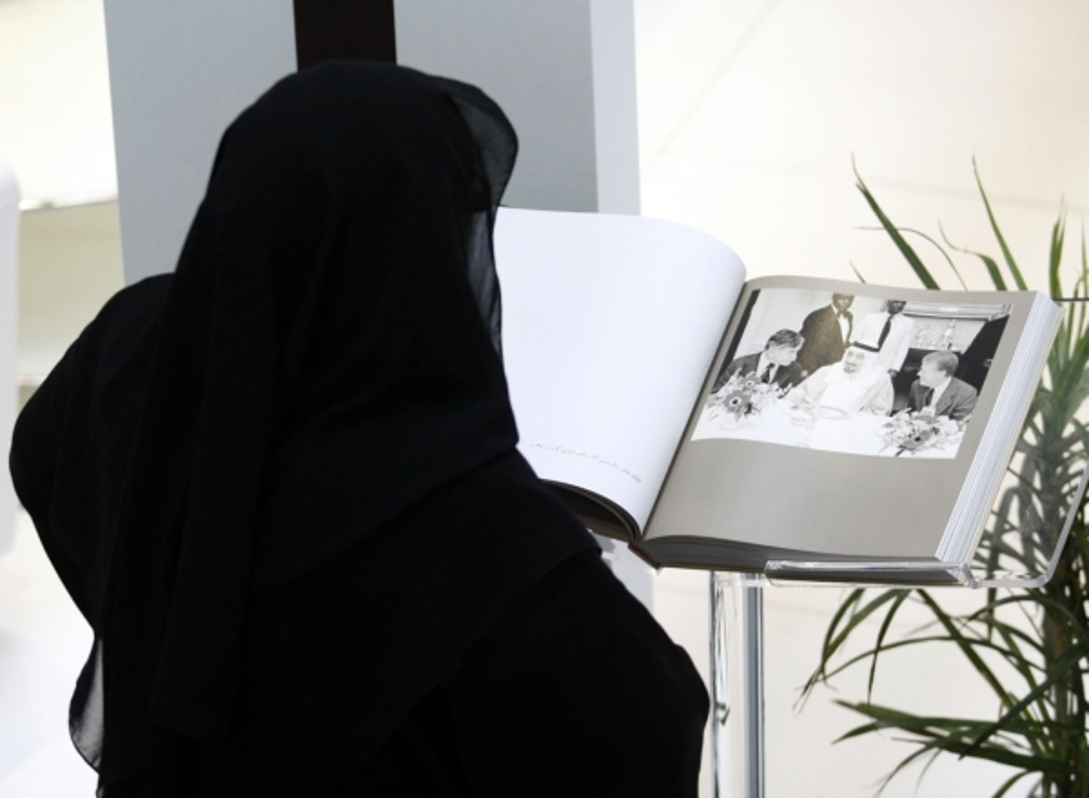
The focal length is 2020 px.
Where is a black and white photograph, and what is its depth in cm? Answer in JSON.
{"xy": [852, 372], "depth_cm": 210.7}
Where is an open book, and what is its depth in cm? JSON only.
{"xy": [757, 394], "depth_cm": 210.0}
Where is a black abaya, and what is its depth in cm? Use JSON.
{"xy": [322, 472], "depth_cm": 163.6}
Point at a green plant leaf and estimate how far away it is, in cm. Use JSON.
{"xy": [999, 233], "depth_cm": 260.6}
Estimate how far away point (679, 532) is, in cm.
199.7
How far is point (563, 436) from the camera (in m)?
2.10
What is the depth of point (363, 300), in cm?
163.9
